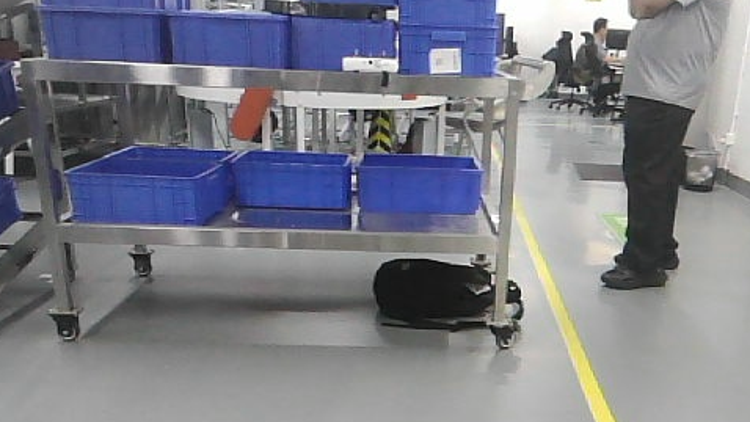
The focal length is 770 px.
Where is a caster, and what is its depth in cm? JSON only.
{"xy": [69, 327], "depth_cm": 247.6}
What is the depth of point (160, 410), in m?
2.070
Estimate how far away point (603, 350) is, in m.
2.582
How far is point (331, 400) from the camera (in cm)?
215.8
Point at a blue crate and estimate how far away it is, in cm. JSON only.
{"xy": [143, 184], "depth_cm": 239.9}
